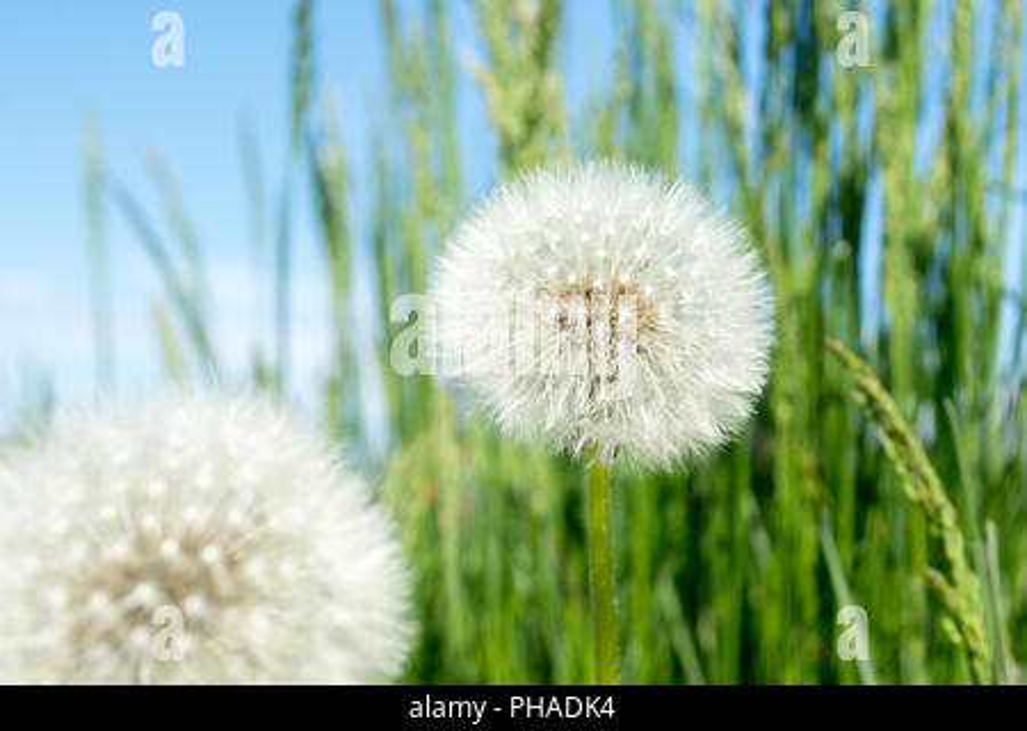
1. Is the dandelion seed at (649, 277) more than 3.3 cm in width? True or false?
true
2. Tell me the distance from the viewpoint to the dandelion stem at (601, 576). Report lengths in centimeters. No need to be exact.
24
3. depth of the dandelion seed at (649, 277)
Report lengths in centimeters. No need to be exact.
26
